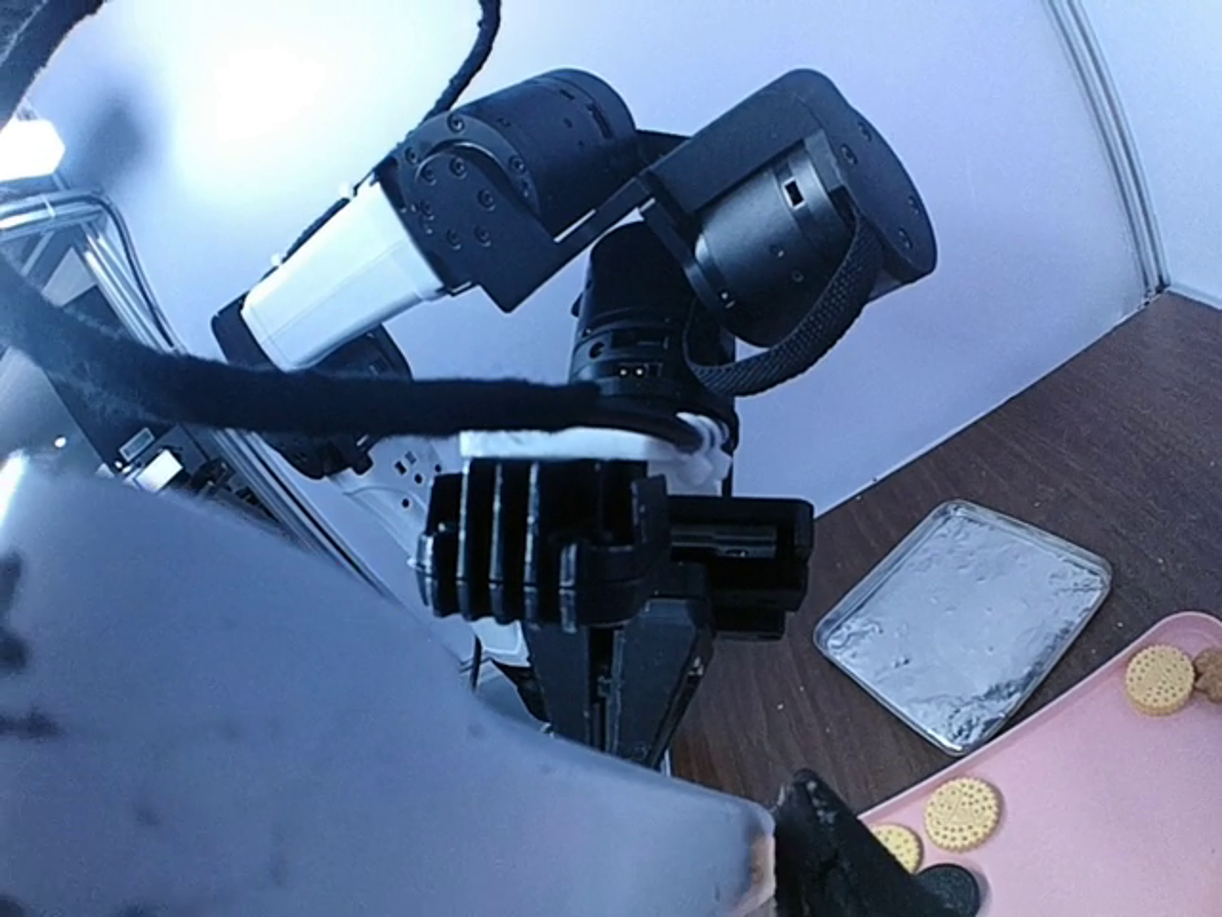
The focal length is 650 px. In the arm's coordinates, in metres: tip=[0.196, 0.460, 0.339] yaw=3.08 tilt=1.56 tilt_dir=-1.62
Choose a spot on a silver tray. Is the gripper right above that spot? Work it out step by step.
Silver tray: at (969, 612)
Spot straight below the gripper: below the picture
Error right in the picture ≈ 0.118 m
Error up in the picture ≈ 0.285 m
Picture right, in the arm's axes = (cos(yaw), sin(yaw)) = (cos(3.08), sin(3.08)) = (-0.998, 0.062)
Picture up, in the arm's axes = (-sin(yaw), cos(yaw)) = (-0.062, -0.998)
Move = error right * picture right + error up * picture up = 0.118 * (-0.998, 0.062) + 0.285 * (-0.062, -0.998) = (-0.135, -0.277) m
New position = tip + move = (0.196, 0.460) + (-0.135, -0.277) = (0.061, 0.183) m
Distance to move = sqrt((-0.135)^2 + (-0.277)^2) = 0.308 m
Lined up (within 0.02 m)? 0.308 >= 0.02, so no
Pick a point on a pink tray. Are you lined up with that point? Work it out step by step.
Pink tray: at (1110, 831)
Spot straight below the gripper: below the picture
Error right in the picture ≈ 0.124 m
Error up in the picture ≈ 0.076 m
Picture right, in the arm's axes = (cos(yaw), sin(yaw)) = (cos(3.08), sin(3.08)) = (-0.998, 0.062)
Picture up, in the arm's axes = (-sin(yaw), cos(yaw)) = (-0.062, -0.998)
Move = error right * picture right + error up * picture up = 0.124 * (-0.998, 0.062) + 0.076 * (-0.062, -0.998) = (-0.128, -0.068) m
New position = tip + move = (0.196, 0.460) + (-0.128, -0.068) = (0.068, 0.392) m
Distance to move = sqrt((-0.128)^2 + (-0.068)^2) = 0.145 m
Lined up (within 0.02 m)? 0.145 >= 0.02, so no
